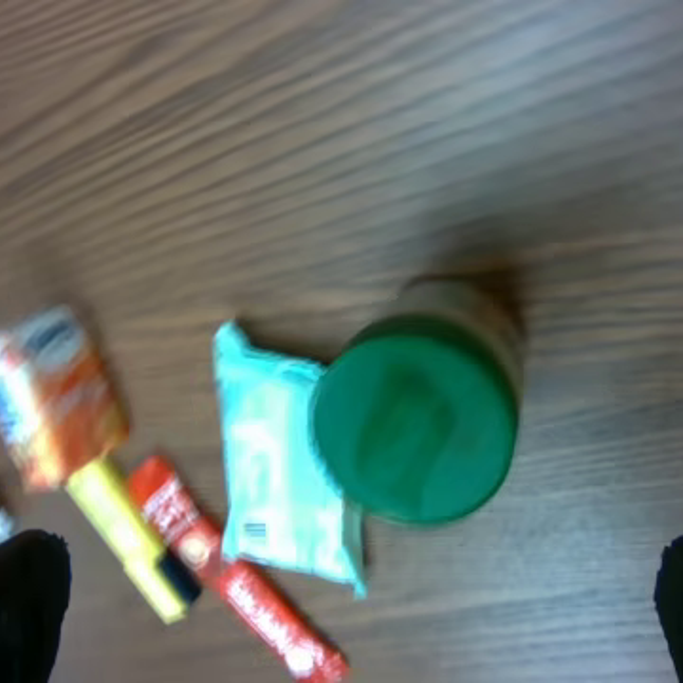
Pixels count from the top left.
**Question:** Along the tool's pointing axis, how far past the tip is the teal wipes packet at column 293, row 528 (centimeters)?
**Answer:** 15.6cm.

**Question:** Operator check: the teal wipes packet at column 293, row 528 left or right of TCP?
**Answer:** Left.

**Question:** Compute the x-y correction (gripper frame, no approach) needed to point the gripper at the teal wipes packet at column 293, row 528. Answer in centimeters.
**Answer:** Left by 3.6cm and down by 13.2cm.

